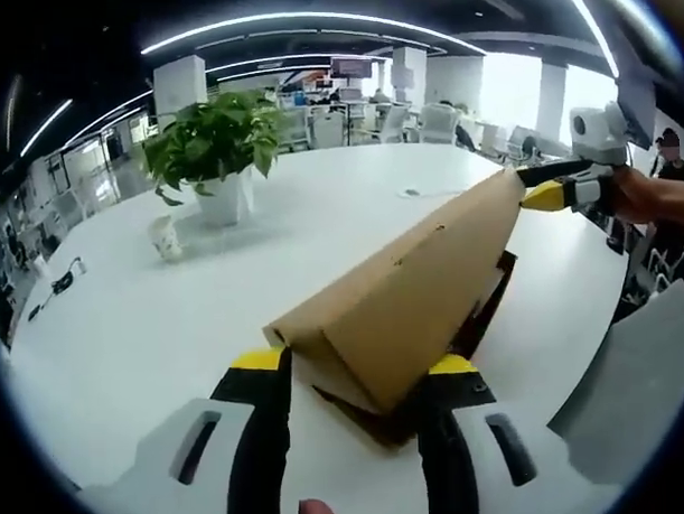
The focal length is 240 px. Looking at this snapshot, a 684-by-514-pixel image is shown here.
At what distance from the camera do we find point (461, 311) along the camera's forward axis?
0.305 feet

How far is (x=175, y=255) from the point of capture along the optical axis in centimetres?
41.8

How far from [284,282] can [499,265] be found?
13.00 inches

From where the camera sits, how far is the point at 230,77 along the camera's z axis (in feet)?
14.73

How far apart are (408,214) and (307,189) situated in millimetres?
296

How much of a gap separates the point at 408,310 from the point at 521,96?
6061mm

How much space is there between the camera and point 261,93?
1.236 ft

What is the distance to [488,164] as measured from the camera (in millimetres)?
931

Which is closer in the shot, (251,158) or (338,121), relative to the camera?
(251,158)

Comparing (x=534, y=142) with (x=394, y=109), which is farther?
(x=534, y=142)

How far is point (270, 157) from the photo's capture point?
403 mm

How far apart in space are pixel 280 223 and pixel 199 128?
0.907 feet

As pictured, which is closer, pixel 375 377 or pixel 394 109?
pixel 375 377

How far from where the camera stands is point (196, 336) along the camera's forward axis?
0.29 metres

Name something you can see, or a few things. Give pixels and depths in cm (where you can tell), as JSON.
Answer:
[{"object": "paper cup", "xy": [166, 237], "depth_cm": 38.8}, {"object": "box", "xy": [490, 299], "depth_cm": 24.4}, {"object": "brown cardboard shoe-box lid", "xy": [429, 271]}, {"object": "round table", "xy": [317, 215], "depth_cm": 53.5}, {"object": "grey chair", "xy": [625, 384]}, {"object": "potted green plant", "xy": [211, 142], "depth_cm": 35.4}]

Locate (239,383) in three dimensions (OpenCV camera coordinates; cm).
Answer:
(-3.9, 4.8, 7.5)

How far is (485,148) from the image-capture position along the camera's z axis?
3.74 metres

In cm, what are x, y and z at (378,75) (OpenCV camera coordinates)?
(94.6, -482.8, 493.4)
